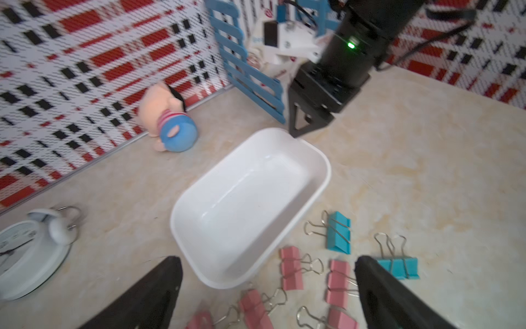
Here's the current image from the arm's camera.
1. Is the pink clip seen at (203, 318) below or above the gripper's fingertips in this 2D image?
Below
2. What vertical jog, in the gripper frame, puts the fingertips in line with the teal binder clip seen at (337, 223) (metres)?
0.115 metres down
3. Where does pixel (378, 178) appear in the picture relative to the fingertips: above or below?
Above
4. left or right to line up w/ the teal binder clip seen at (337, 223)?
Right
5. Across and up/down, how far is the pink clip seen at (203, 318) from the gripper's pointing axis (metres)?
0.082 metres to the left; 0.192 metres down
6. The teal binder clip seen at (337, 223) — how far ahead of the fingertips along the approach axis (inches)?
5.8 inches
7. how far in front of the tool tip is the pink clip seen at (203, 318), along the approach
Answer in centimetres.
6.8 centimetres
